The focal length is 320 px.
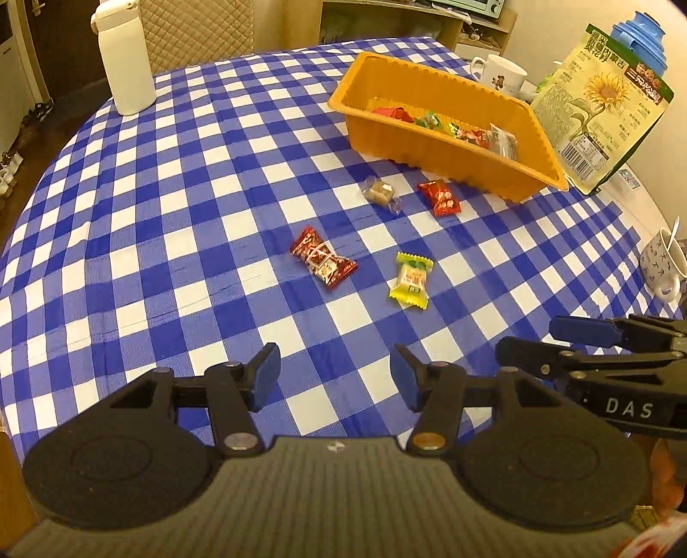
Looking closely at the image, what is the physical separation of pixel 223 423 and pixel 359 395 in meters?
0.16

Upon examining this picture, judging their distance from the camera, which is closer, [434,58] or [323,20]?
[434,58]

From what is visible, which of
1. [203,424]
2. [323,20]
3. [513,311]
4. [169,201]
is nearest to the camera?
[203,424]

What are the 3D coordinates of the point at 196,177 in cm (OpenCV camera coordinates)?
(-14.5, -9.7, 30.2)

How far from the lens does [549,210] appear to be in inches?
13.50

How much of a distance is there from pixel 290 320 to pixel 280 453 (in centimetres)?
18.0

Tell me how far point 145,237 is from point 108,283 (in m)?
0.06

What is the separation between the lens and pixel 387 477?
0.05 m

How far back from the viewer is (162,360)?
205 millimetres

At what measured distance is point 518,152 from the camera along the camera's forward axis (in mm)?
376

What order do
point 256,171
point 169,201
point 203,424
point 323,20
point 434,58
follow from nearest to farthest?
point 203,424 < point 169,201 < point 256,171 < point 434,58 < point 323,20

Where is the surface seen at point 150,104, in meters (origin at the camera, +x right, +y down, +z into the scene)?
(-0.280, -0.254, 0.379)

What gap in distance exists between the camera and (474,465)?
1.92 inches

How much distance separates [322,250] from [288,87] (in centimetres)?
31.0

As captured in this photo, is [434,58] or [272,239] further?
[434,58]

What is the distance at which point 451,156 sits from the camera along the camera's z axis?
30.5 cm

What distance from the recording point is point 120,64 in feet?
0.98

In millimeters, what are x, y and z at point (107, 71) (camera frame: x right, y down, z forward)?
(-325, -284, 300)

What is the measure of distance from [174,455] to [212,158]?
1.085 ft

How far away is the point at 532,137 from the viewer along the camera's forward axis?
34.8 centimetres

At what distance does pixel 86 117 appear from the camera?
5.233ft

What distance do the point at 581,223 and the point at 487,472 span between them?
446mm
